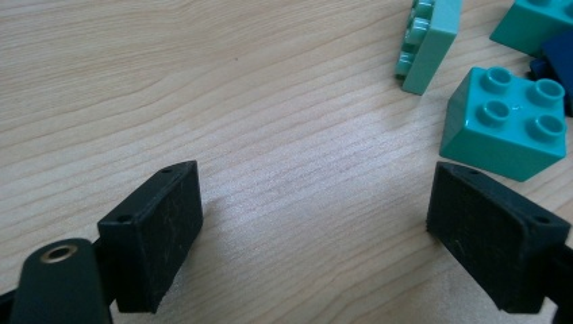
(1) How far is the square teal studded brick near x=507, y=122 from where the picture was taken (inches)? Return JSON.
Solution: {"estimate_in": 3.9}
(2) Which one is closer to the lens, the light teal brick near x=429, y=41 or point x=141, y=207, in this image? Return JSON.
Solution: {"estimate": "point x=141, y=207"}
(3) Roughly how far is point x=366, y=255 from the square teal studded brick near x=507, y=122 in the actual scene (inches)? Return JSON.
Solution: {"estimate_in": 2.6}
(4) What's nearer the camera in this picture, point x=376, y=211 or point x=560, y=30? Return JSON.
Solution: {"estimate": "point x=376, y=211"}
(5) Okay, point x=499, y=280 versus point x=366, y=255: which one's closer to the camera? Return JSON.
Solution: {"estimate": "point x=499, y=280"}
